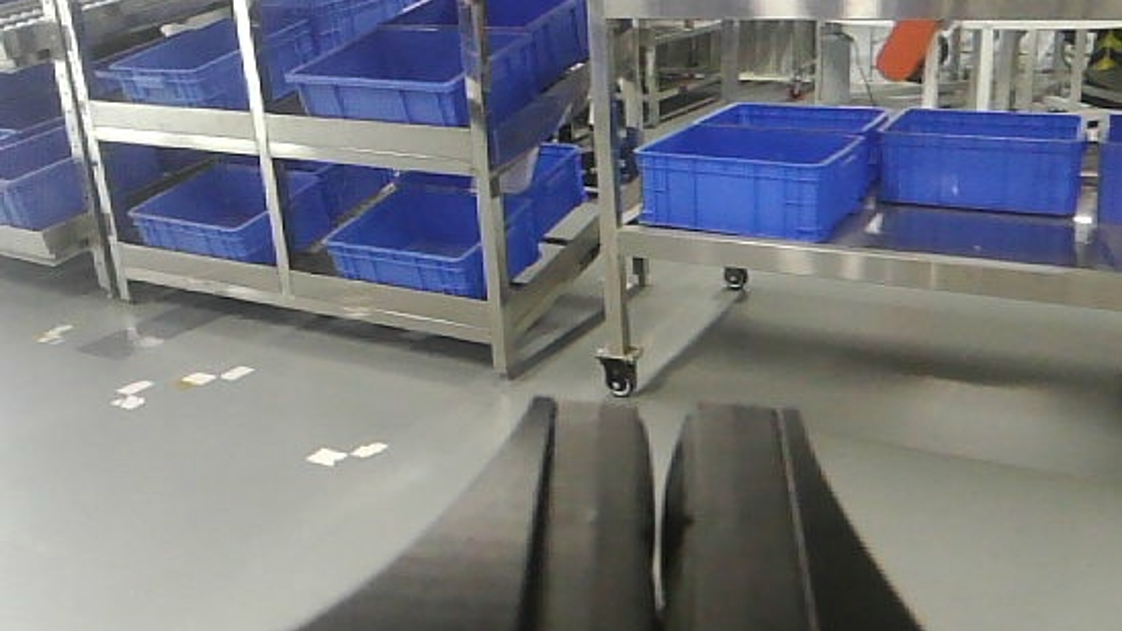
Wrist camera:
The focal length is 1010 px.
Tell me how long the smaller blue crate at x=967, y=160 is, end to end. Reply in plain English. -> The true length of the smaller blue crate at x=967, y=160, not its pixel size, is 0.4 m.
please estimate depth for the smaller blue crate at x=967, y=160
Reply in plain English. -> Seen from the camera, the smaller blue crate at x=967, y=160 lies at a depth of 2.0 m.
